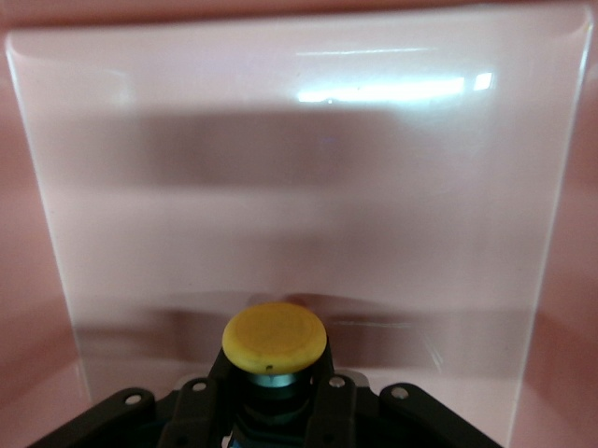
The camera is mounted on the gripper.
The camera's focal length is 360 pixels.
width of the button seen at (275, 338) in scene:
4.0 centimeters
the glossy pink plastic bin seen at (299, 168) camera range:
14.6 centimeters
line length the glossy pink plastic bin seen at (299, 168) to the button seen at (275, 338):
6.7 centimeters
